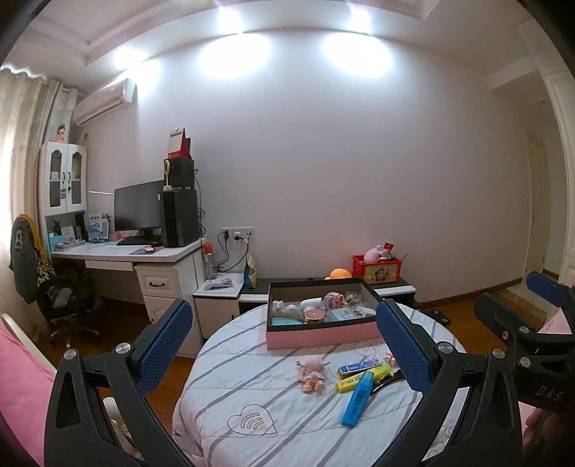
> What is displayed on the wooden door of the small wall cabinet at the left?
The cabinet is white, not wooden-coloured.
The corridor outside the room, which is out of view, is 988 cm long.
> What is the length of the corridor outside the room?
The corridor outside the room is 988 cm long.
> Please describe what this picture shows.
A gripper with dark jaws is positioned before a bed on which an open box and several small items rest, with a white desk, a monitor and a black office chair to the left.
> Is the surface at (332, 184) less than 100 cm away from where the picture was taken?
No
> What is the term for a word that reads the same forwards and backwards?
A word that reads the same forwards and backwards is called a palindrome.
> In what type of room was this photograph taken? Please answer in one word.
Bedroom
